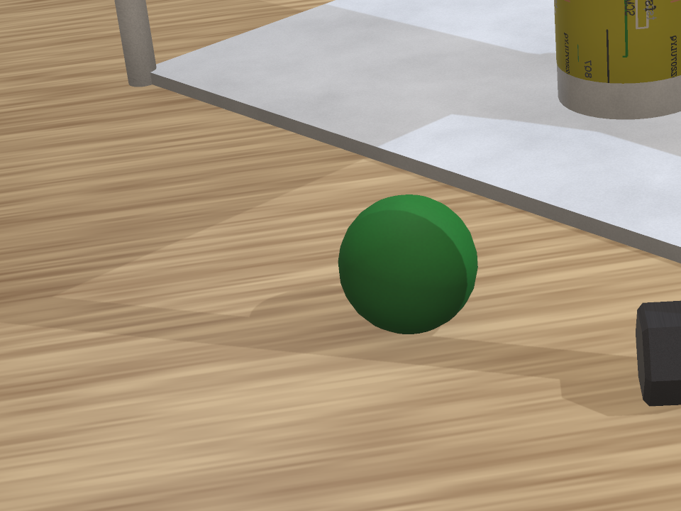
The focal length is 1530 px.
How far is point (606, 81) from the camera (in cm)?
59.3
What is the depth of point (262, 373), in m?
0.462
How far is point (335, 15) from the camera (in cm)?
75.6
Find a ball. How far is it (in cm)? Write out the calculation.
Location: (408, 264)
Edges: (358, 215), (457, 313)
Size in the image = sqrt((457 - 358)**2 + (313 - 215)**2) = 139 px
Actual size ~ 4.2 cm
Depth = focal length * actual size / size in the image = 1530 * 4.2 / 139 = 46.2 cm
